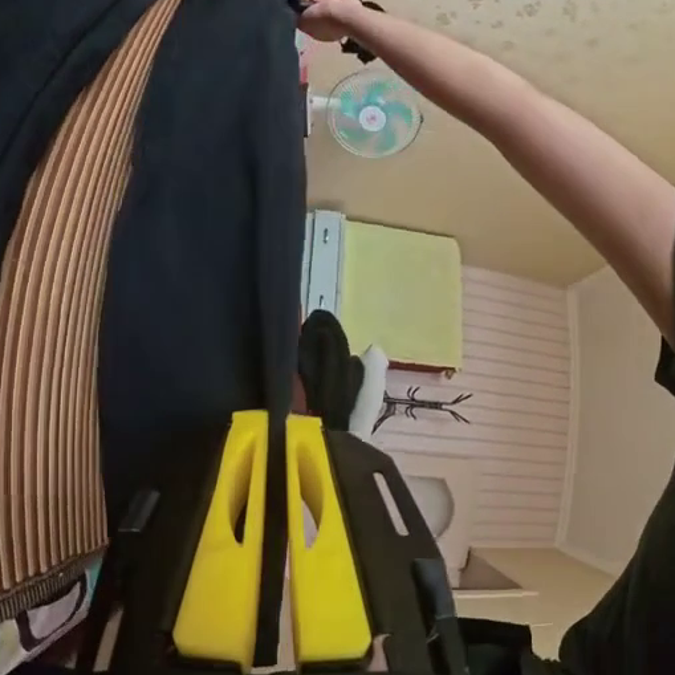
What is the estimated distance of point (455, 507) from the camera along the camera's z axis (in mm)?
2341

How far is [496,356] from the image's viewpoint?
2.586 m

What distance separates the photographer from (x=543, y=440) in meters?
2.532

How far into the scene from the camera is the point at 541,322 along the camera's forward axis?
106.58 inches

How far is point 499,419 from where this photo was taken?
250.3cm
